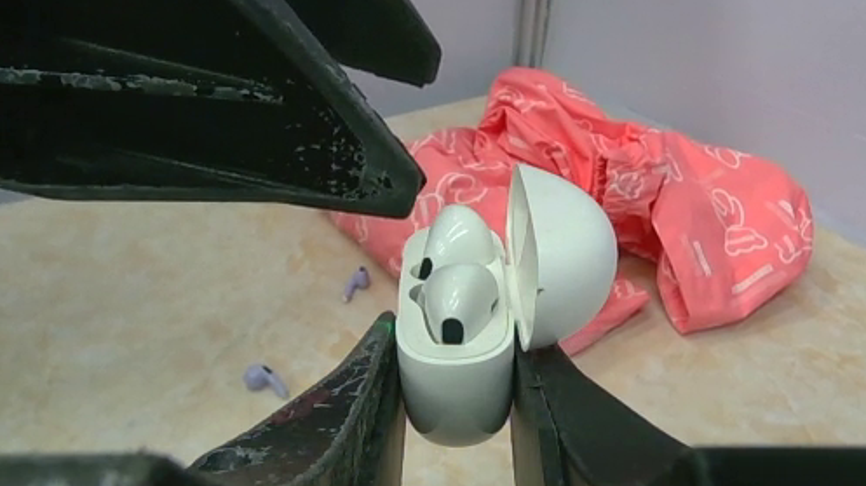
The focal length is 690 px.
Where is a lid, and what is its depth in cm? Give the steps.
Pixel: (560, 230)
Edge pixels: (509, 256), (615, 256)
Span in the image = 615 - 509 = 106 px
Actual span ≈ 1.9 cm
Depth = focal length × actual span / span in the image = 690 × 1.9 / 106 = 12.4 cm
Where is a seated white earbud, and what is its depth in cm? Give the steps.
Pixel: (459, 291)
Edge pixels: (420, 303), (497, 303)
Span in the image = 497 - 420 = 77 px
Actual span ≈ 1.3 cm
Depth = focal length × actual span / span in the image = 690 × 1.3 / 77 = 11.6 cm
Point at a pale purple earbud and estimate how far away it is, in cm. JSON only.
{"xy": [258, 377], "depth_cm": 43.9}
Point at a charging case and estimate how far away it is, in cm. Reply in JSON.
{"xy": [551, 269], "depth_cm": 10.8}
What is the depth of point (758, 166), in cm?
57.7
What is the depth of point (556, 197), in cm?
12.0
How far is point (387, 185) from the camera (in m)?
0.143
